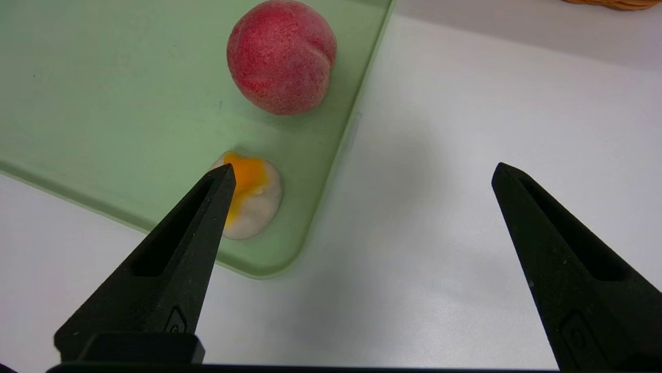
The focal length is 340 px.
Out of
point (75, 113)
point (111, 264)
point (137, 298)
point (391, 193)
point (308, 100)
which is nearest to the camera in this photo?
point (137, 298)

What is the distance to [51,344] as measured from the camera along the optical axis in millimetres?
263

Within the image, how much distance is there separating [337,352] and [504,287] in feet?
0.401

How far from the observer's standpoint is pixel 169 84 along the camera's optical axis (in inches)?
10.99

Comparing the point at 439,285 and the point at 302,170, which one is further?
the point at 302,170

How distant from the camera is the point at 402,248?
0.238 m

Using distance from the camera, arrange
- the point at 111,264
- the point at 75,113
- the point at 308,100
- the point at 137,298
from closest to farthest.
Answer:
the point at 137,298, the point at 308,100, the point at 111,264, the point at 75,113

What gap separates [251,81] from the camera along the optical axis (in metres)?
0.207

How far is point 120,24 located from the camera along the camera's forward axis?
294mm

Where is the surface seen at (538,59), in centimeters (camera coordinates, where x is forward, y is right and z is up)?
(24.3, 15.0, 9.5)

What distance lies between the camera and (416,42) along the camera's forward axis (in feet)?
0.845

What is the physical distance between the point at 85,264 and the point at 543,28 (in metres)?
0.400

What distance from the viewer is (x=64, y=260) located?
0.272 metres

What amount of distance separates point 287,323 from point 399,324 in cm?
8.0

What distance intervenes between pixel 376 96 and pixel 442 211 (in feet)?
0.324

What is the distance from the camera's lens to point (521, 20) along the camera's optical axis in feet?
0.817

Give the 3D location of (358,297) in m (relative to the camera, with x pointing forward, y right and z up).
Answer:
(0.237, 0.018, -0.077)

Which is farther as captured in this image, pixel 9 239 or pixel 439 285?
pixel 9 239

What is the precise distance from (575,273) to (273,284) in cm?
20.7

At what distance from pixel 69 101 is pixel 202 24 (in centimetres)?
13.6

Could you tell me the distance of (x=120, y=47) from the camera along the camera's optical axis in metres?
0.291

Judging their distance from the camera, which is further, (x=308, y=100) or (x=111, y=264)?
(x=111, y=264)

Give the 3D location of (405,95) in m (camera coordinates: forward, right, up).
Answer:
(0.253, 0.054, 0.071)
